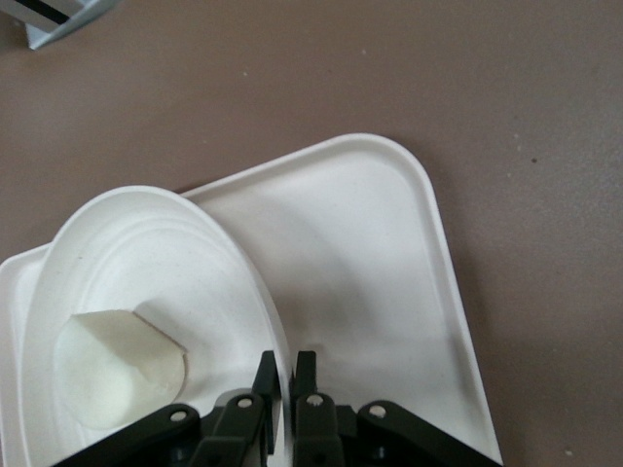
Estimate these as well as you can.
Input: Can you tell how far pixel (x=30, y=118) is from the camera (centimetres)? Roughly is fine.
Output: 26 centimetres
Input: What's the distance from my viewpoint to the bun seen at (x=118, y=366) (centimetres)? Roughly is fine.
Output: 16 centimetres
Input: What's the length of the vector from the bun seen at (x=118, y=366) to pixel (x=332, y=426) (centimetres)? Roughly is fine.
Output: 10 centimetres
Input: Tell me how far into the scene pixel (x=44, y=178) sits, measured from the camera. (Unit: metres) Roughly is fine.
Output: 0.25 metres
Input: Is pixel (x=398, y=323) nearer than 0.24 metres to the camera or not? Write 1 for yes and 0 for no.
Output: 1
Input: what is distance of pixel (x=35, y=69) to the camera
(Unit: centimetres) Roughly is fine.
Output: 26 centimetres
